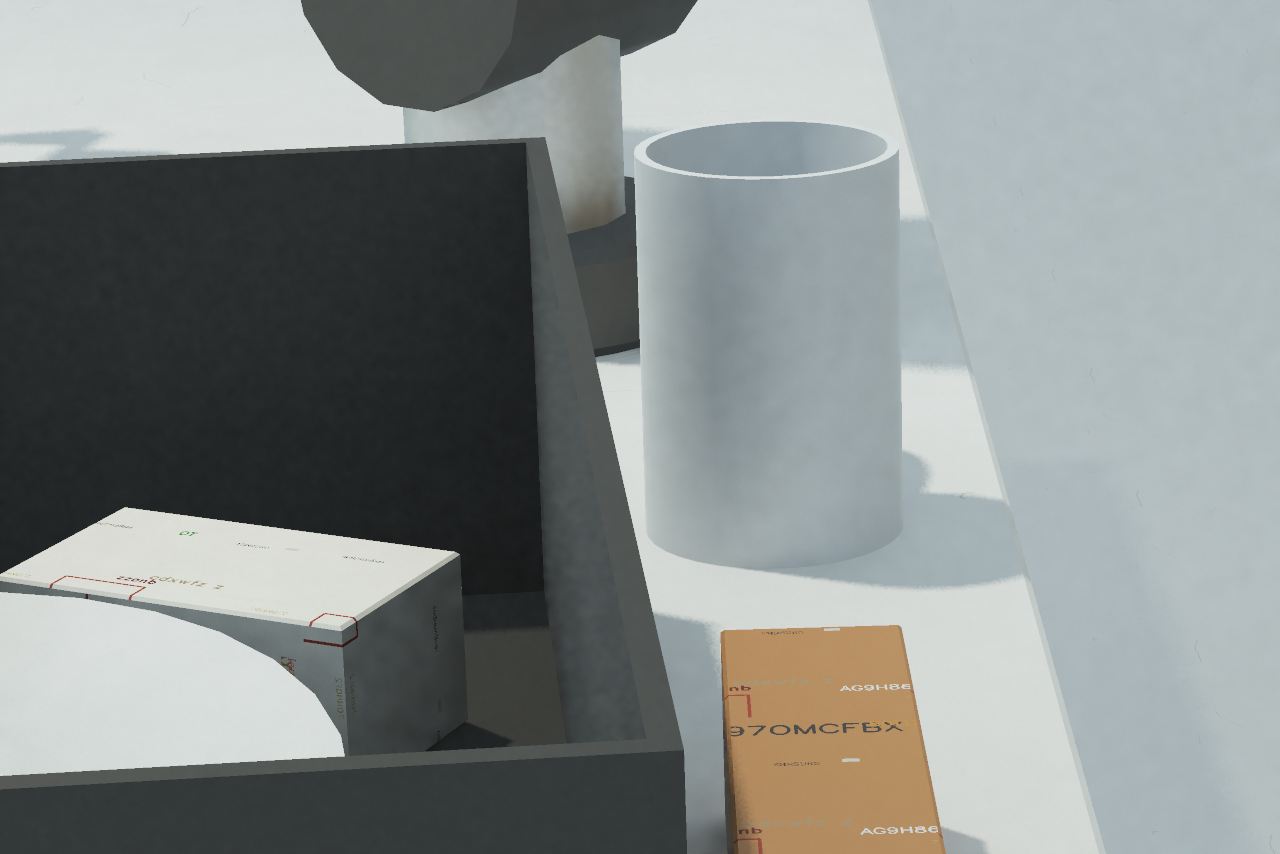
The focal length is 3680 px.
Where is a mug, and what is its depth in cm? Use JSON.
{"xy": [770, 341], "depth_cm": 93.9}
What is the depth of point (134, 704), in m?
0.777
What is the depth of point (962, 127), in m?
4.242
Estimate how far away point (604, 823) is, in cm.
53.0
